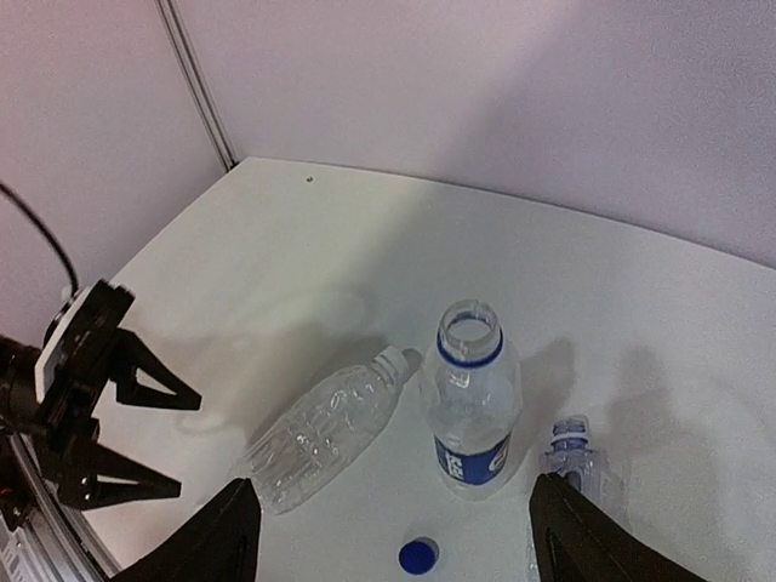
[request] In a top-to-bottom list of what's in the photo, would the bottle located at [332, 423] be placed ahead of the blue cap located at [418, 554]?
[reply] Yes
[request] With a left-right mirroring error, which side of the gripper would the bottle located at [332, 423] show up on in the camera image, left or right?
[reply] Right
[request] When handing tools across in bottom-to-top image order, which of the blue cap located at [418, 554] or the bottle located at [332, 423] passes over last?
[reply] The bottle
